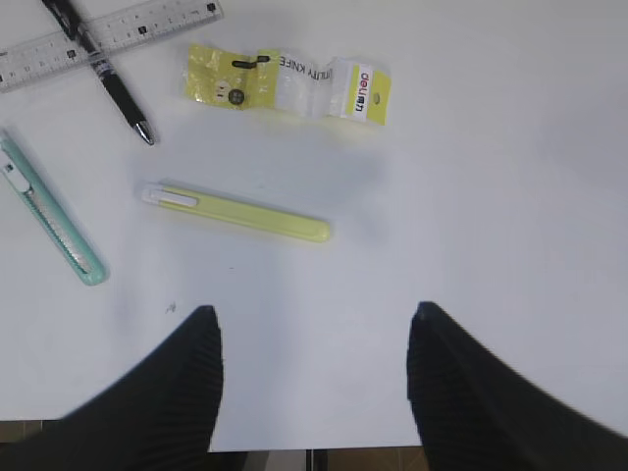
the black pen horizontal offset from tool tip (cm; count right as positive): -16
remaining fingertip advance to the black pen (cm): 26
the black pen vertical offset from gripper line, gripper frame (cm; use signs: + is down): -5
